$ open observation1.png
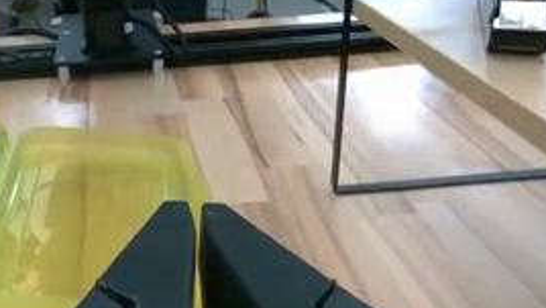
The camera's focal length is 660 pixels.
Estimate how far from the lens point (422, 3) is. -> approx. 17 in
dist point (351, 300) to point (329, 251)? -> approx. 15 in
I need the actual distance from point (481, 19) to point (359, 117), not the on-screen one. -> approx. 10 in
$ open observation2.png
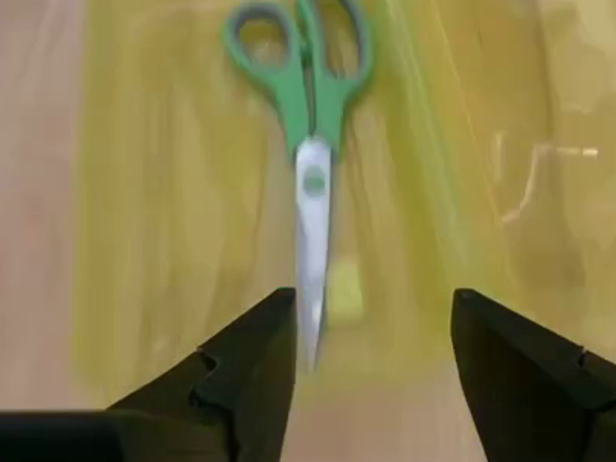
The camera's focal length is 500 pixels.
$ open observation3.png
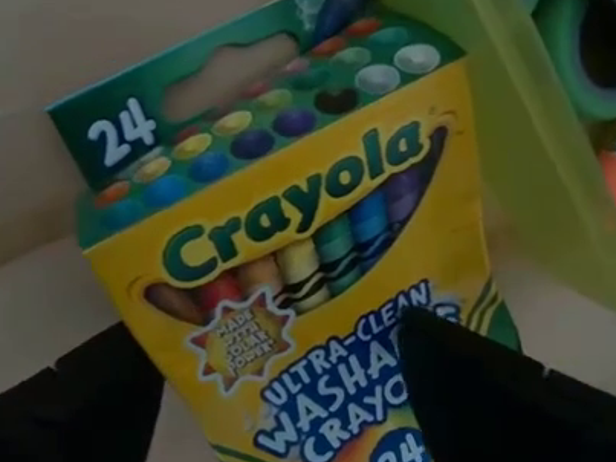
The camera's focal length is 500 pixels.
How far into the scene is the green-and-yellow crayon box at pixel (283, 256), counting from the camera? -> approx. 3 in
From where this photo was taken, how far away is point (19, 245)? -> approx. 4 in
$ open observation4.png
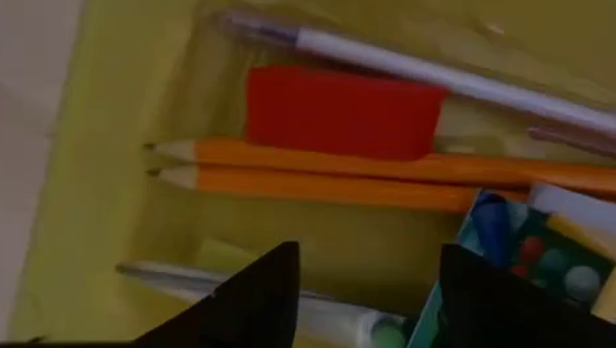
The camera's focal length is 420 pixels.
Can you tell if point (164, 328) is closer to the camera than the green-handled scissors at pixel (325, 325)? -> yes
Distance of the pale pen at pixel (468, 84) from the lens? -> approx. 4 in
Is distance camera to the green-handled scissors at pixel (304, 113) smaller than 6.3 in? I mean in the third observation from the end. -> no
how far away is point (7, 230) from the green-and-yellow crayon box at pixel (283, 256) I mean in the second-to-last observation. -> approx. 2 in
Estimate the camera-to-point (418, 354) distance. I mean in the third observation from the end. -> approx. 8 in
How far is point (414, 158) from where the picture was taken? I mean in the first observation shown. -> approx. 22 in
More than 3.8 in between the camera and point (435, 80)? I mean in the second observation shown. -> yes
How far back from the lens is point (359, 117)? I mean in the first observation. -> approx. 25 in
